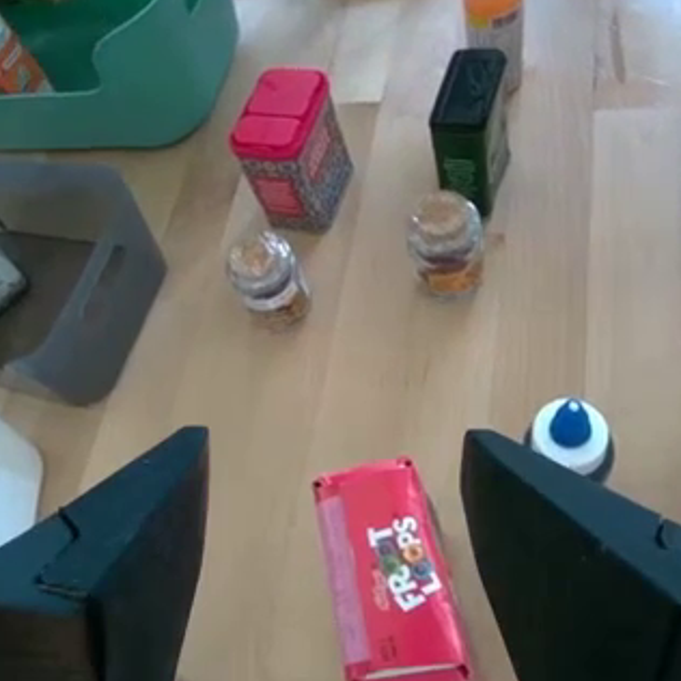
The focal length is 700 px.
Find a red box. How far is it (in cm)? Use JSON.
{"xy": [399, 623], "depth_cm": 22.0}
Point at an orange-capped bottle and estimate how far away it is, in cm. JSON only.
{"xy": [494, 18], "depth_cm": 42.0}
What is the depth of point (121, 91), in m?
0.48
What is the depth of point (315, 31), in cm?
56.2
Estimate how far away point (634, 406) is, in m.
0.35
